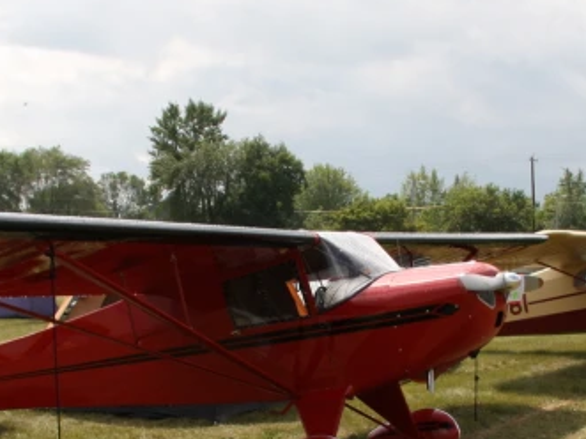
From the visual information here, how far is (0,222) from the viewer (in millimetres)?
5218

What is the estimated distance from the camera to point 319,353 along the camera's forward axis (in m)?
7.30

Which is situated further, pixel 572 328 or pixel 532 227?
pixel 532 227

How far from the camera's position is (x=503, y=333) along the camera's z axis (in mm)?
17006

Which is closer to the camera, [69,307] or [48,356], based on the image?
[48,356]

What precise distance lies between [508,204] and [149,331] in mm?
62010

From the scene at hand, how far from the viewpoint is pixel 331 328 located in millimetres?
7292

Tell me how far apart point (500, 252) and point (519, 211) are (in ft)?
181

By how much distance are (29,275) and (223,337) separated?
176cm

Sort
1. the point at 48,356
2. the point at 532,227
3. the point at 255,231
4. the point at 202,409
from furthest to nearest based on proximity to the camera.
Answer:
the point at 532,227, the point at 202,409, the point at 48,356, the point at 255,231

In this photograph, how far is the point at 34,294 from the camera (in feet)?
25.8

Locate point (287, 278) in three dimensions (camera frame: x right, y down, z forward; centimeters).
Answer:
(-5, 53, 755)

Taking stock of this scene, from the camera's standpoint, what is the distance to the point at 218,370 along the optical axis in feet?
25.2

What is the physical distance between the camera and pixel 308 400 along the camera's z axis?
7350 mm

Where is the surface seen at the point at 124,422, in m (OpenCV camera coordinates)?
(-2.13, 2.57, 10.69)

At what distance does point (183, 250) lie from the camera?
7369mm

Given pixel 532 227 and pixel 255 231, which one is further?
pixel 532 227

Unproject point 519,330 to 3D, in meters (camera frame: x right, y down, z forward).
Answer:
(4.28, 2.11, 16.37)

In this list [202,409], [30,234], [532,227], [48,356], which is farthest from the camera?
[532,227]

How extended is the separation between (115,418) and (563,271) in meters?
8.64

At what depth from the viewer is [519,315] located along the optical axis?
1633cm

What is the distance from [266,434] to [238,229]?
11.5 feet

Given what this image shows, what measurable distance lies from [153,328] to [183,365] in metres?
0.48
